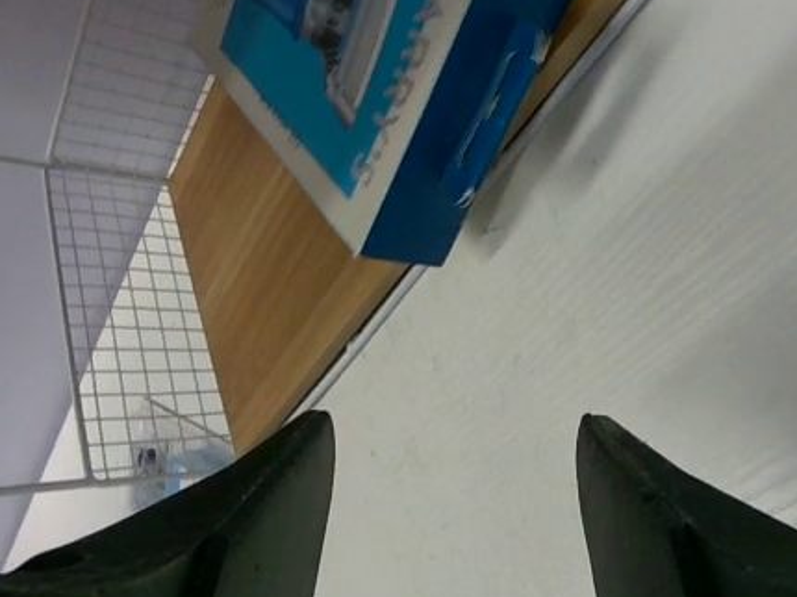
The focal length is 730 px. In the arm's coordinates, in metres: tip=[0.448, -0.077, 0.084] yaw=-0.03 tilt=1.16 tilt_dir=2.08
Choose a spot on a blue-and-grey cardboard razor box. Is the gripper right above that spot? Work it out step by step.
Blue-and-grey cardboard razor box: at (379, 15)
Spot straight below the gripper: (657, 400)
Offset right in the picture: about -0.063 m
Offset up in the picture: about 0.114 m
Picture right, in the arm's axes = (cos(yaw), sin(yaw)) = (cos(-0.03), sin(-0.03)) = (1.000, -0.030)
Picture up, in the arm's axes = (-sin(yaw), cos(yaw)) = (0.030, 1.000)
Move = offset right * picture right + offset up * picture up = -0.063 * (1.000, -0.030) + 0.114 * (0.030, 1.000) = (-0.060, 0.116) m
Target = tip + move = (0.448, -0.077) + (-0.060, 0.116) = (0.388, 0.039) m
Length of the move = sqrt((-0.060)^2 + 0.116^2) = 0.131 m
Lined up (within 0.02 m)? 0.131 >= 0.02, so no
